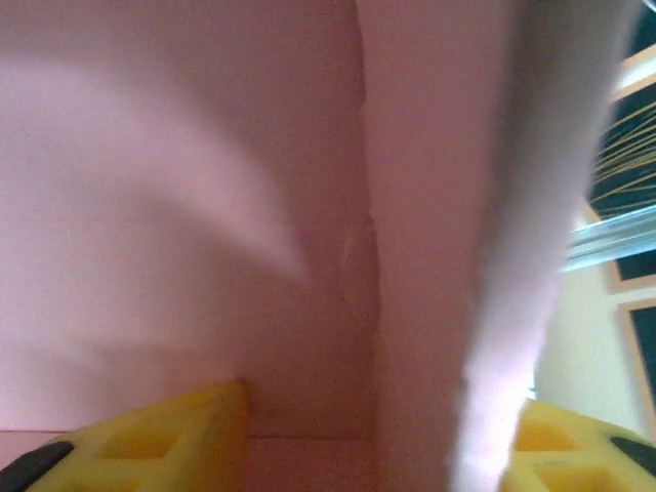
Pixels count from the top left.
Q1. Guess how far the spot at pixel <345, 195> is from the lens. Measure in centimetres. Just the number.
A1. 8.8

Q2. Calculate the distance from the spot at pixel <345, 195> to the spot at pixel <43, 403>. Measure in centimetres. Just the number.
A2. 9.3

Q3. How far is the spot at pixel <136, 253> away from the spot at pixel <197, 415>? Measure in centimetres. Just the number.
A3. 4.1

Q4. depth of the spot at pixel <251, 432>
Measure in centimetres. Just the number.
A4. 10.0

